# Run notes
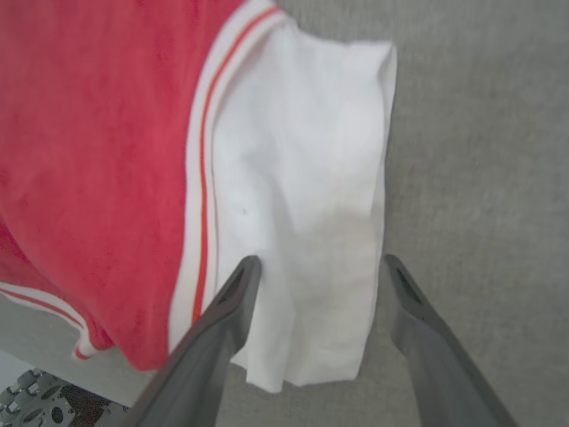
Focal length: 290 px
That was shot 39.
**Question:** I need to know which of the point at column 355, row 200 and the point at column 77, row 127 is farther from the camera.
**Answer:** the point at column 77, row 127

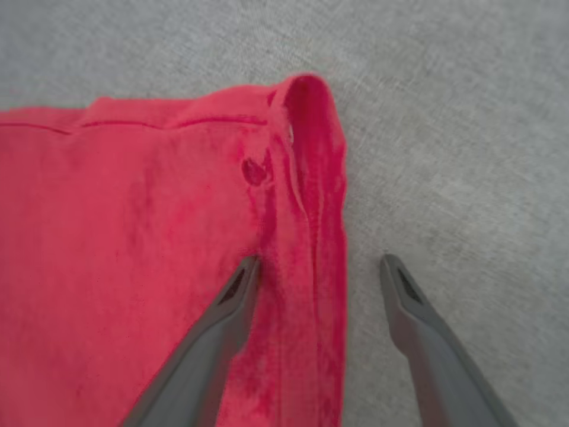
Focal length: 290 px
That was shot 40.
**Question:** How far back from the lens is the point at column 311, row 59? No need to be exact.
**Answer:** about 12 cm

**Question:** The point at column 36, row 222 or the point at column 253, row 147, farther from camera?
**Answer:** the point at column 36, row 222

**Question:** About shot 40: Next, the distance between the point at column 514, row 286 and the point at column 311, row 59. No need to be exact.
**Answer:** about 12 cm

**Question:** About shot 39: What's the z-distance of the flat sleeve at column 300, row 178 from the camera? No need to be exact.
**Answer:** about 13 cm

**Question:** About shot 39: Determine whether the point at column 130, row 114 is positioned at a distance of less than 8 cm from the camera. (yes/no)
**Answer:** no

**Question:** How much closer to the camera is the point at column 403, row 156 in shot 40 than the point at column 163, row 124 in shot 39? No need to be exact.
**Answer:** 5 cm

